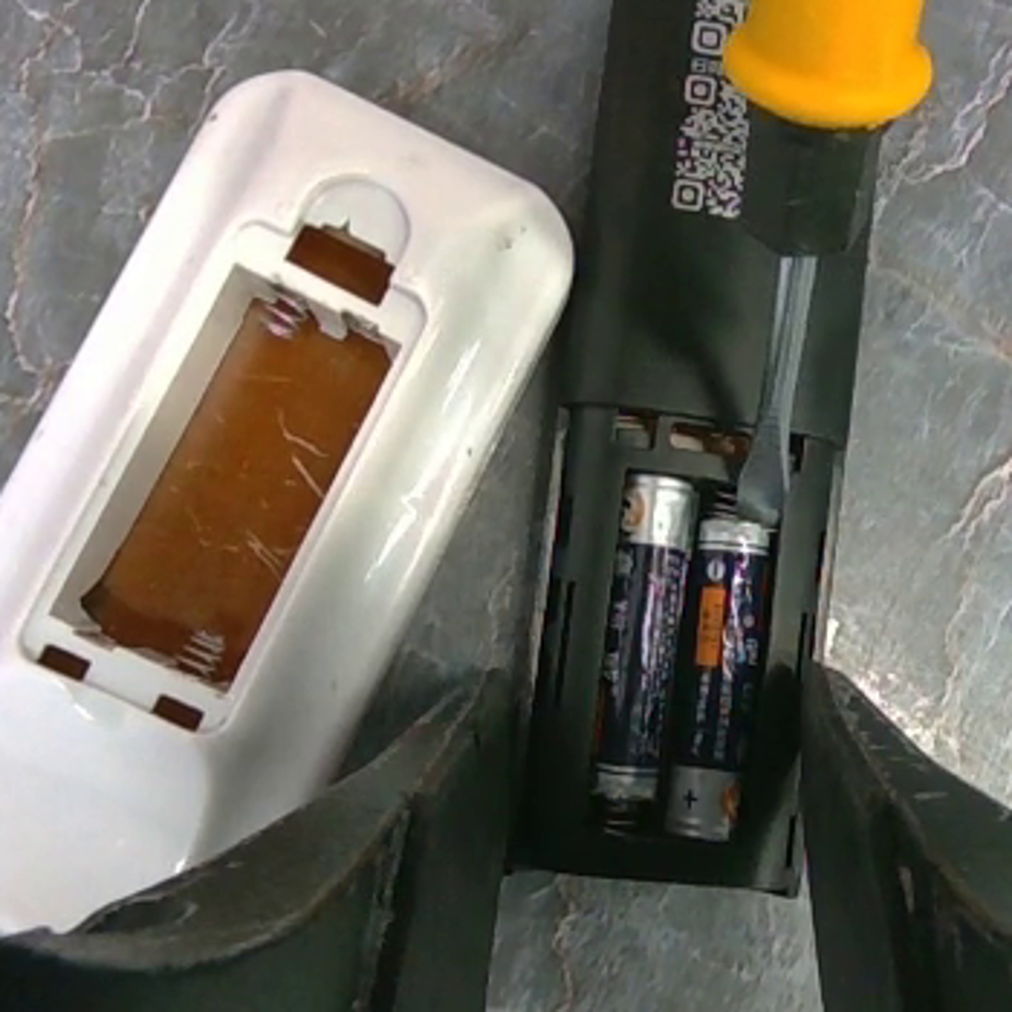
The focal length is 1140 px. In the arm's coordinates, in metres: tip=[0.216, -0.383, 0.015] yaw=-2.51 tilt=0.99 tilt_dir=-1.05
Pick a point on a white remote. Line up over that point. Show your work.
White remote: pixel (192, 527)
Going straight down, the gripper lands at: (653, 706)
Gap right in the image ≈ -0.058 m
Gap up in the image ≈ 0.022 m
Image right, in the arm's axes = (cos(yaw), sin(yaw)) = (cos(-2.51), sin(-2.51)) = (-0.807, -0.590)
Image up, in the arm's axes = (-sin(yaw), cos(yaw)) = (0.590, -0.807)
Move = gap right * image right + gap up * image up = -0.058 * (-0.807, -0.590) + 0.022 * (0.590, -0.807) = (0.060, 0.016) m
Target = tip + move = (0.216, -0.383) + (0.060, 0.016) = (0.276, -0.367) m
Length of the move = sqrt(0.060^2 + 0.016^2) = 0.062 m
Already lined up (within 0.02 m)? 0.062 >= 0.02, so no
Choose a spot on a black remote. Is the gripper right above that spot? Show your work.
Black remote: pixel (698, 180)
Going straight down, the gripper lands at: (653, 706)
Gap right in the image ≈ 0.004 m
Gap up in the image ≈ 0.069 m
Image right, in the arm's axes = (cos(yaw), sin(yaw)) = (cos(-2.51), sin(-2.51)) = (-0.807, -0.590)
Image up, in the arm's axes = (-sin(yaw), cos(yaw)) = (0.590, -0.807)
Move = gap right * image right + gap up * image up = 0.004 * (-0.807, -0.590) + 0.069 * (0.590, -0.807) = (0.037, -0.058) m
Target = tip + move = (0.216, -0.383) + (0.037, -0.058) = (0.253, -0.441) m
Length of the move = sqrt(0.037^2 + (-0.058)^2) = 0.069 m
Lined up (within 0.02 m)? 0.069 >= 0.02, so no
